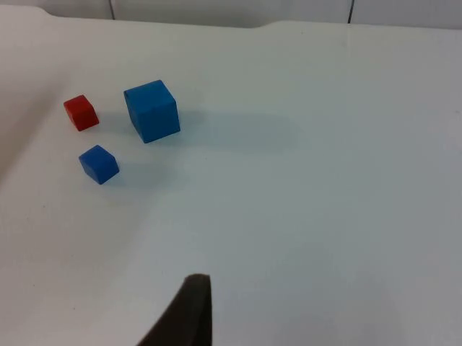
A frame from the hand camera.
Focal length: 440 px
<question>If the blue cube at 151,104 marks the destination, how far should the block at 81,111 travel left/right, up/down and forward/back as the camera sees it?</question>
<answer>9.3 cm to the right, 0.2 cm up, 3.3 cm back</answer>
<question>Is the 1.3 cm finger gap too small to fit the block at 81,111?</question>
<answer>yes</answer>
